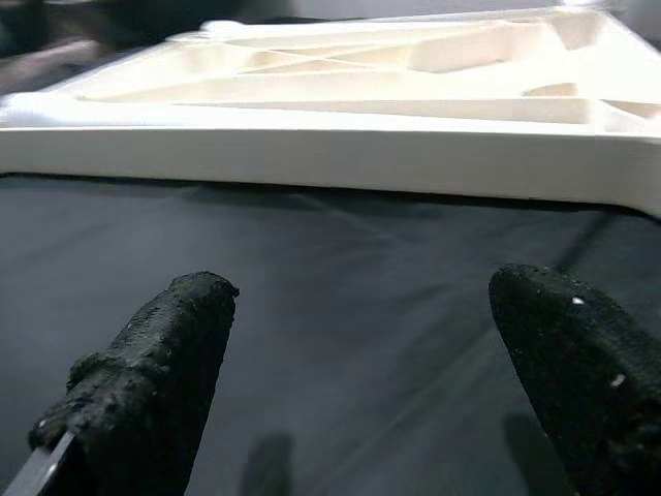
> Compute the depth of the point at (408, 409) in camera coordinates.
Maybe 12.0 cm.
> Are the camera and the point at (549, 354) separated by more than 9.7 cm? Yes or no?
No.
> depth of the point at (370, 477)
Roughly 10.7 cm.
